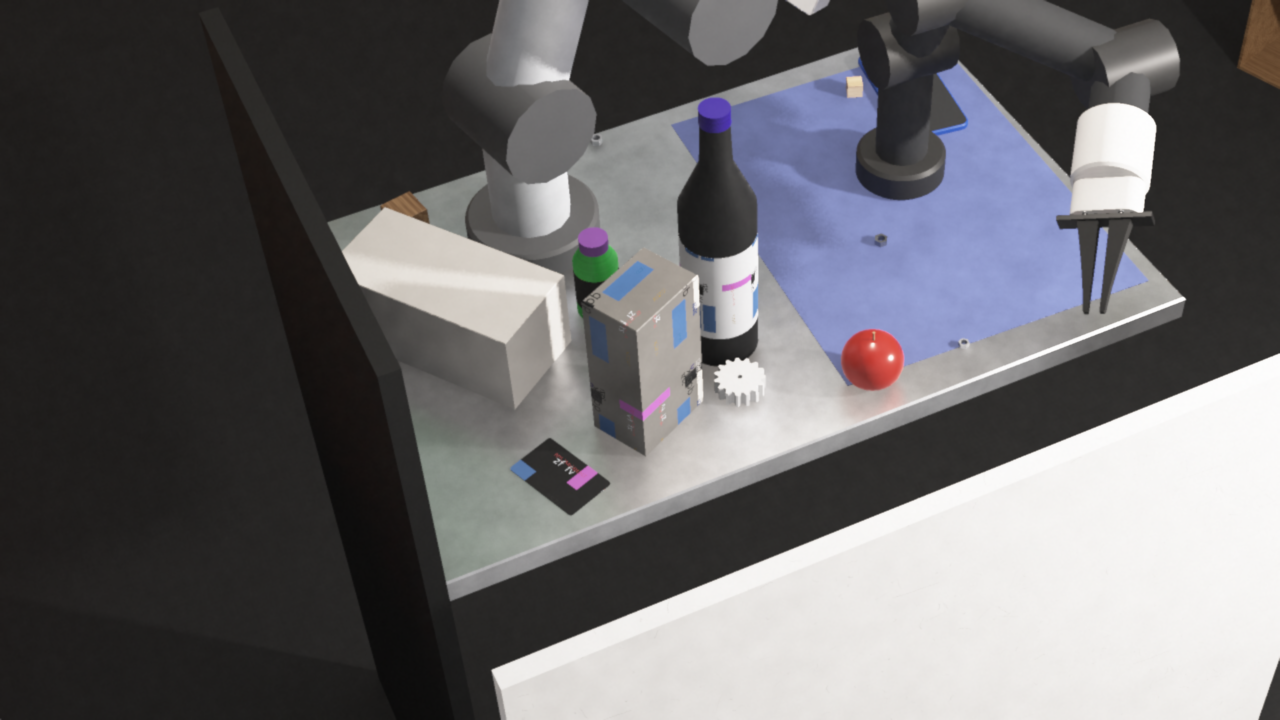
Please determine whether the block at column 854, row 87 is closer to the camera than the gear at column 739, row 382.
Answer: No
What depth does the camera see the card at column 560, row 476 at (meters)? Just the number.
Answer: 1.80
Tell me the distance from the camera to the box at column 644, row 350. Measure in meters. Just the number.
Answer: 1.71
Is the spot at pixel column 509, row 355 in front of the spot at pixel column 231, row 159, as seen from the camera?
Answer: Yes
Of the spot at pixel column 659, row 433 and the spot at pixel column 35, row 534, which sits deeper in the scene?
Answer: spot at pixel column 35, row 534
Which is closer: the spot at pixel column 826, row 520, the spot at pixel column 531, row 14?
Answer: spot at pixel column 531, row 14
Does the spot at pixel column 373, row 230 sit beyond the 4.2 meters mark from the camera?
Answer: No
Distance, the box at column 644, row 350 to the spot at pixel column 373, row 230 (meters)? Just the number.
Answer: 0.36
